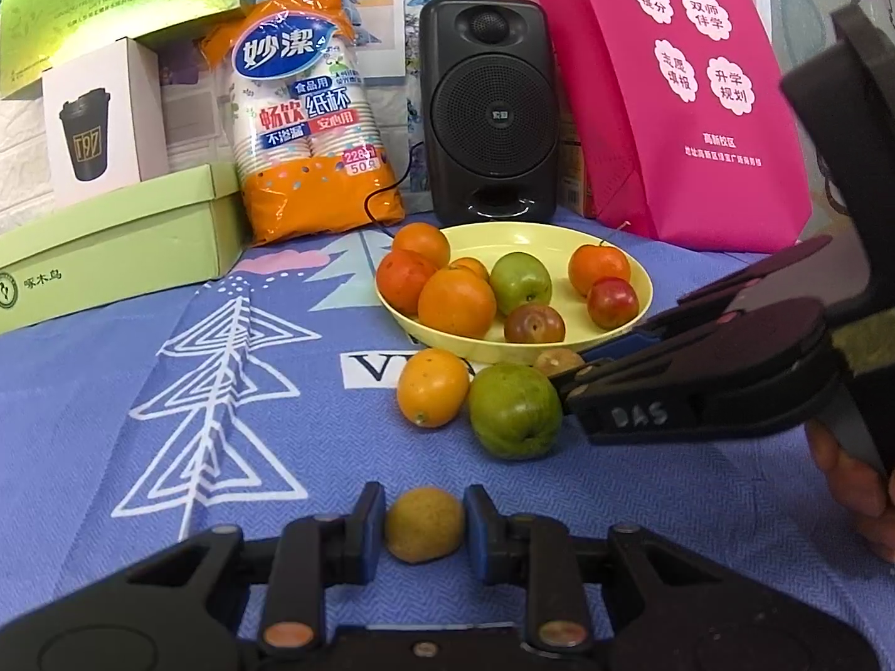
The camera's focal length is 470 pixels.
**State whether the green fruit @ x=515, y=411 lies to the right or left of the green box @ x=106, y=248 as seen in the image. Answer in JSON.**
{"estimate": "right"}

**Imagine the robot picked up the green fruit @ x=515, y=411 and placed it at the black speaker @ x=488, y=110. Would it have moved the object closer to the camera or farther from the camera? Answer in JSON.**
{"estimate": "farther"}

**Does the green fruit @ x=515, y=411 span less than 20 mm in width? Answer in JSON.**
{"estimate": false}

**Is the green box @ x=106, y=248 positioned on the right or on the left of the black speaker @ x=488, y=110, as seen in the image? Answer in JSON.**
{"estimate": "left"}

**The green box @ x=106, y=248: which way does the yellow plate @ x=642, y=273 have to move to get there, right or left? Answer in JSON.**
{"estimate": "left"}

